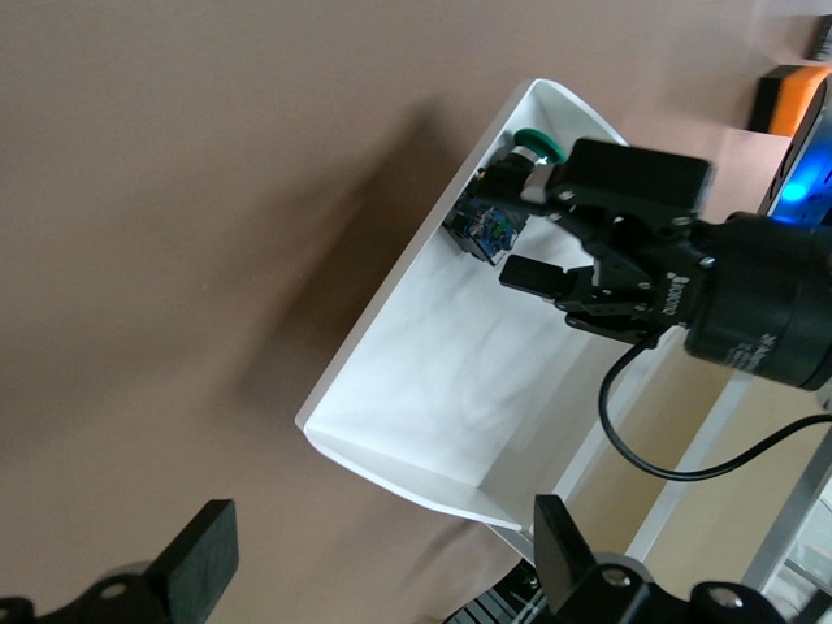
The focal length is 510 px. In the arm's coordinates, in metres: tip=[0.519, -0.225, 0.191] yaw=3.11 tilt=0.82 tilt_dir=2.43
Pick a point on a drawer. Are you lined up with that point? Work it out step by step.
Drawer: at (442, 377)
Spot straight below the gripper: (183, 289)
Gap right in the image ≈ 0.146 m
Gap up in the image ≈ -0.104 m
Image right, in the arm's axes = (cos(yaw), sin(yaw)) = (cos(3.11), sin(3.11)) = (-1.000, 0.032)
Image up, in the arm's axes = (-sin(yaw), cos(yaw)) = (-0.032, -1.000)
Move = gap right · image right + gap up · image up = 0.146 · (-1.000, 0.032) + (-0.104) · (-0.032, -1.000) = (-0.143, 0.109) m
Target = tip + move = (0.519, -0.225) + (-0.143, 0.109) = (0.376, -0.116) m
Distance to move = √((-0.143)² + 0.109²) = 0.180 m
Lined up (within 0.02 m)? 0.180 ≥ 0.02, so no
